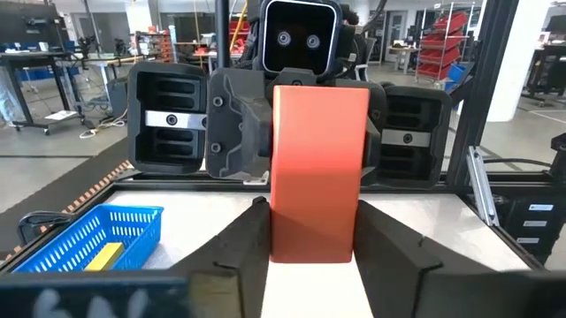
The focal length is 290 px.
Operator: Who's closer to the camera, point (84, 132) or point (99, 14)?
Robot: point (84, 132)
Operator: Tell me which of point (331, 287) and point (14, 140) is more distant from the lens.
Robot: point (14, 140)
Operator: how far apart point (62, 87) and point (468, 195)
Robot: approx. 447 cm
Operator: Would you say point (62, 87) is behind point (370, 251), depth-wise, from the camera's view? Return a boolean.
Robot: true
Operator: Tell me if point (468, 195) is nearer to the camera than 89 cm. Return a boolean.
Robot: true
